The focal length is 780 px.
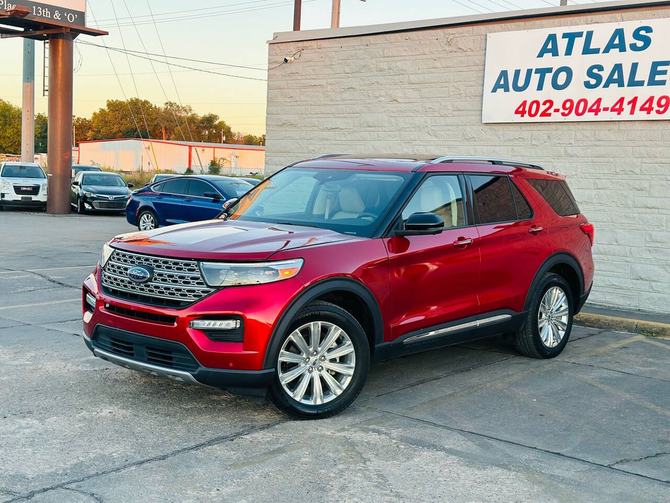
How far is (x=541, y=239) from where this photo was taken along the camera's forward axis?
23.8 ft

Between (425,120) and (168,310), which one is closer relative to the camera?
(168,310)

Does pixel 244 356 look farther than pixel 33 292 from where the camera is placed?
No

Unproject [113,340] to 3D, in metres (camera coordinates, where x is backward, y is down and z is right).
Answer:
(-5.30, 0.61, -1.51)

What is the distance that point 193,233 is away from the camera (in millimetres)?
5602

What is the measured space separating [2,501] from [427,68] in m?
9.03

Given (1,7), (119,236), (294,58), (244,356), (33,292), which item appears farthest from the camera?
(1,7)

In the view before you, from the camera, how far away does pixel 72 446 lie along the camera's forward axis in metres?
4.59

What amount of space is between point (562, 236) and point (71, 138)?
76.3 ft

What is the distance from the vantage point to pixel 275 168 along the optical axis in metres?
13.0

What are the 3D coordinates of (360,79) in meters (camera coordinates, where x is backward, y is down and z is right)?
(-11.99, -2.64, 0.40)

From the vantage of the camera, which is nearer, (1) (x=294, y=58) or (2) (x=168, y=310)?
(2) (x=168, y=310)

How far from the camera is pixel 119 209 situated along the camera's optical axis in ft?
91.6

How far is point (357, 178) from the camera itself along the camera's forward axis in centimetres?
638

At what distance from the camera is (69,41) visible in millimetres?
26422

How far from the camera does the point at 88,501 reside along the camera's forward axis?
3840 mm

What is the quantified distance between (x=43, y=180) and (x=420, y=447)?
26.0 metres

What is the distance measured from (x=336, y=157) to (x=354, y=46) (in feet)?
17.9

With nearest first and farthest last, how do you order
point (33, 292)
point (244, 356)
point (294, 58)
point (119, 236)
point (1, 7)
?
1. point (244, 356)
2. point (119, 236)
3. point (33, 292)
4. point (294, 58)
5. point (1, 7)

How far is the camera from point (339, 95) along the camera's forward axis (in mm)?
12219

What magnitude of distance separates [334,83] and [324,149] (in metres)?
1.04

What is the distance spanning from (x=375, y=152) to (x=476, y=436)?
24.2ft

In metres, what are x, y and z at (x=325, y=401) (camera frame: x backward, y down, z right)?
(-5.32, 1.02, -0.06)
